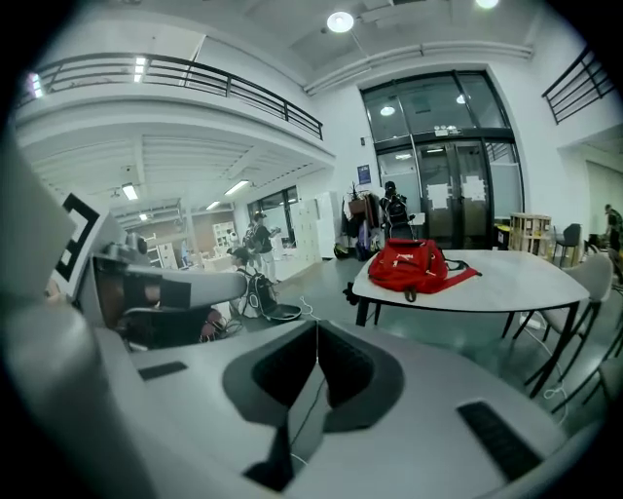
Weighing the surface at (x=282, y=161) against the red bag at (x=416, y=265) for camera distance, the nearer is the red bag at (x=416, y=265).
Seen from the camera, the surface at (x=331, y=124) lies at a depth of 10.6 ft.
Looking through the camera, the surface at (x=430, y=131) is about 7.3 ft away.
